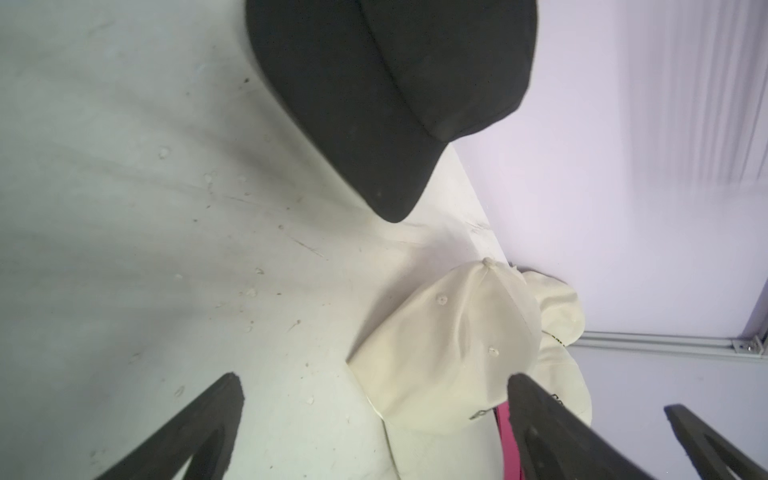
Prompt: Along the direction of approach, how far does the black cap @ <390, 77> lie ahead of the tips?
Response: 14.4 cm

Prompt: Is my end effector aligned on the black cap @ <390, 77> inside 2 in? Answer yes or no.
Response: no

